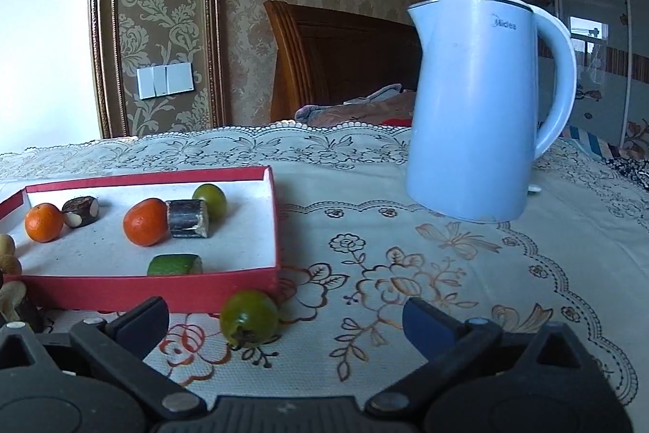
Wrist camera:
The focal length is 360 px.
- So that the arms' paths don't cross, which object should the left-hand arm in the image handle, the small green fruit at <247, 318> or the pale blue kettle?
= the small green fruit
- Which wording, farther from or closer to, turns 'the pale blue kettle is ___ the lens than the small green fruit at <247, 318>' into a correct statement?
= farther from
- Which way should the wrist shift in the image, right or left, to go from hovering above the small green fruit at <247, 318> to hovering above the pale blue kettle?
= right
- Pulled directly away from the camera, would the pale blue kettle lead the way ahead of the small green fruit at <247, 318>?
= yes
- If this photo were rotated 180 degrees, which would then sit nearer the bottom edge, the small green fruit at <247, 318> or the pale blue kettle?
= the pale blue kettle
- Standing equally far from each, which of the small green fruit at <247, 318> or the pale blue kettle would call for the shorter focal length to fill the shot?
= the pale blue kettle
